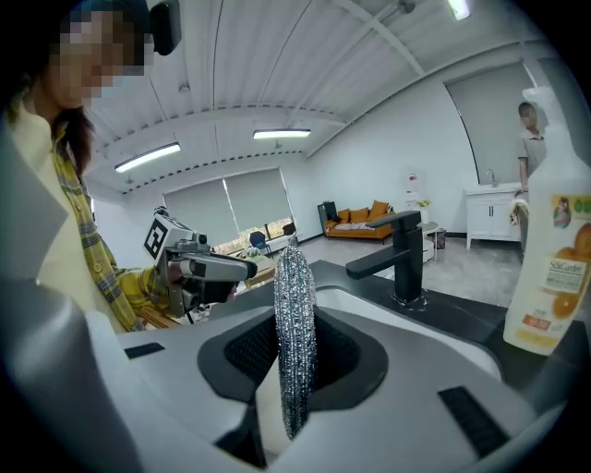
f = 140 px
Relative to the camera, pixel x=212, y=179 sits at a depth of 3.2 m.
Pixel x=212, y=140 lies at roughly 2.2 m from the camera.
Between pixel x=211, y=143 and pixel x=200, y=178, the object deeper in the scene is pixel x=200, y=178.
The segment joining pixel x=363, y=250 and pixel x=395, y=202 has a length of 1.2 m.
